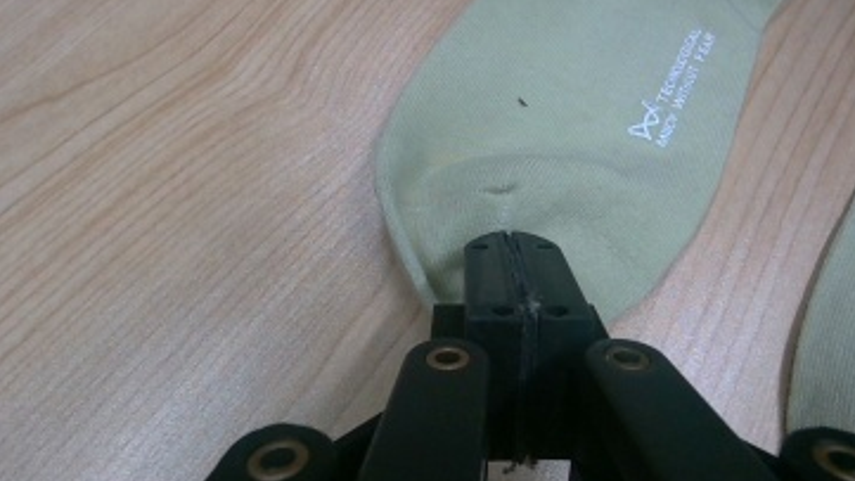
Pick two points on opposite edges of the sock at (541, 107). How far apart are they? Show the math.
True span ~ 8.0 cm
Edge pixels: (426, 59), (717, 181)
Span in pixels = sqrt((717 - 426)**2 + (181 - 59)**2) = 316 px
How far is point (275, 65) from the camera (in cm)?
13.3
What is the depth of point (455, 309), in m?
0.085
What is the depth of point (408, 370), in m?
0.068
